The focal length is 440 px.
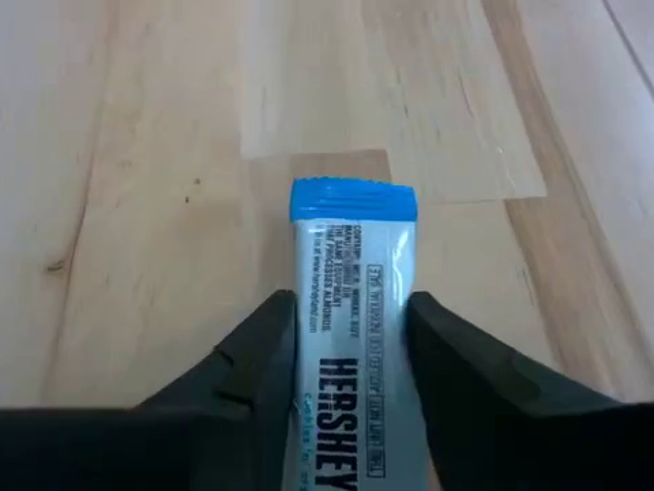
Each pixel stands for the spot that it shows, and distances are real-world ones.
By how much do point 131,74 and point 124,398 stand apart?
0.290 ft

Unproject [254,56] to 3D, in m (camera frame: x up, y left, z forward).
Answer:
(0.055, 0.021, 0.129)

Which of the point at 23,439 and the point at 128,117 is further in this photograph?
the point at 128,117

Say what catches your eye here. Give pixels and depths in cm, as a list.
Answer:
- blue-and-white bar (353, 295): 9.3 cm

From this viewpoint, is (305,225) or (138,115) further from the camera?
(138,115)

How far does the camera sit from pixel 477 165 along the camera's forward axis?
0.387 ft

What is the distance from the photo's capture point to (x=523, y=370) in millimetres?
70

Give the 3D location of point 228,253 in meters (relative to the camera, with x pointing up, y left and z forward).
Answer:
(-0.002, 0.024, 0.106)

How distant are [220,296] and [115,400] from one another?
0.100 feet

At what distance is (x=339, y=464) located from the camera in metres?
0.085

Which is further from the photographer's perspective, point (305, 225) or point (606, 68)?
point (606, 68)

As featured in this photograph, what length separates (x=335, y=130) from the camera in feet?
0.394

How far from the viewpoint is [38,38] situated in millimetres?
128

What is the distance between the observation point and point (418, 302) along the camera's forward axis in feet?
0.321

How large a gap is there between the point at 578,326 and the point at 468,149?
0.052 metres

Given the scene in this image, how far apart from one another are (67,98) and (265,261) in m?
0.074

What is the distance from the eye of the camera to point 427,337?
0.088 metres

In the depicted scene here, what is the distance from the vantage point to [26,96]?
120 mm
